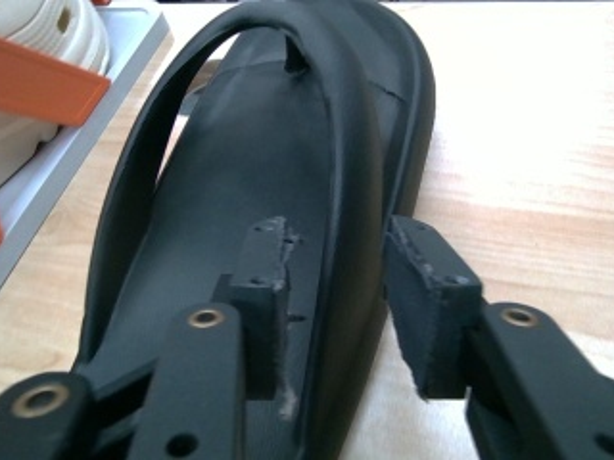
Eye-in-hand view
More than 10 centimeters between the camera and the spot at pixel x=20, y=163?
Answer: Yes.
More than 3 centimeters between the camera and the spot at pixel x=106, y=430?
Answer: Yes.
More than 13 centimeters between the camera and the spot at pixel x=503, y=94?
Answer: Yes.
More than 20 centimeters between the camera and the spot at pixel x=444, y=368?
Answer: No.
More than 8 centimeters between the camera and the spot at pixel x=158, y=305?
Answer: Yes.
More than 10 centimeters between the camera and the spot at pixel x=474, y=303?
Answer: No.
